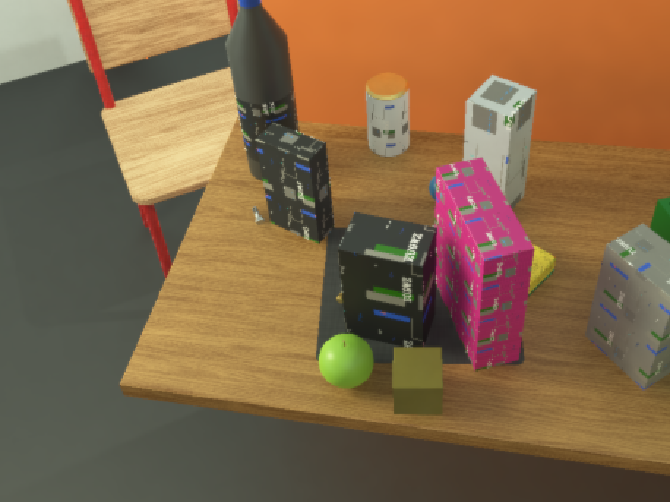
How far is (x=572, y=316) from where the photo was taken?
113.9 centimetres

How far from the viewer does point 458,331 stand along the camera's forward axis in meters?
1.126

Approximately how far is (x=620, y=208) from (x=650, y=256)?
12.12 inches

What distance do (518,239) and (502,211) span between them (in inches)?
1.80

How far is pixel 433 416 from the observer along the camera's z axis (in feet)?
3.455

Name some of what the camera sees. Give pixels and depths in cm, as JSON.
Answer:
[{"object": "box", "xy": [296, 182], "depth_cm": 118.8}, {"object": "bottle", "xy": [259, 73], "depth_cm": 120.3}]

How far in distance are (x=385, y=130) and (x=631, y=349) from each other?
19.89 inches

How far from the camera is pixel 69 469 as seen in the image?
210.8 cm

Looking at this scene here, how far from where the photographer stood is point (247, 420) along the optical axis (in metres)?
2.164

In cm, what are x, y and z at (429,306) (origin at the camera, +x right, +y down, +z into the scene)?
(12.0, 7.1, 109.7)

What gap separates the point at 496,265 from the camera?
0.948m

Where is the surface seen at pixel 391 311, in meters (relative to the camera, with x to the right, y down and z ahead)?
(0.070, 0.075, 1.075)

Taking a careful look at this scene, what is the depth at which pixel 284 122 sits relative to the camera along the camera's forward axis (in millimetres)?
1278

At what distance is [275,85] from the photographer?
1.225 metres
